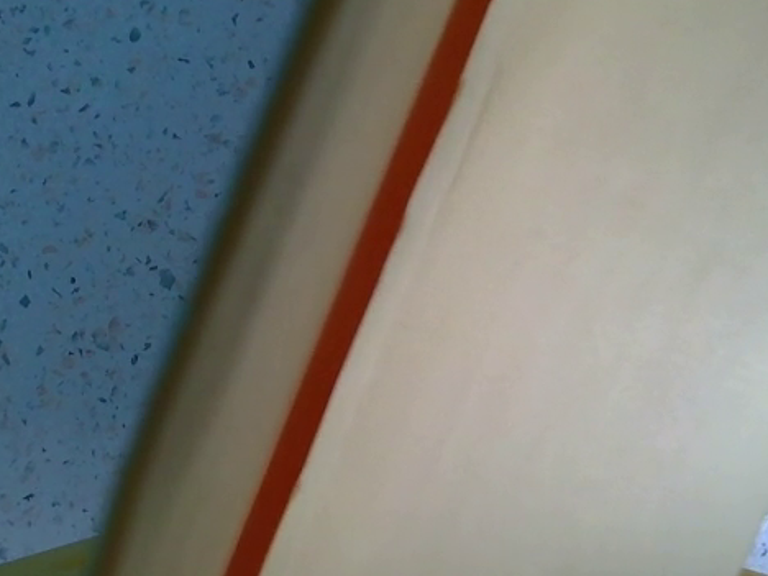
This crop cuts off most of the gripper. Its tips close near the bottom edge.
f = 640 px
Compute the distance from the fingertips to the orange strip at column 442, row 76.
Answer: Approximately 7.0 cm
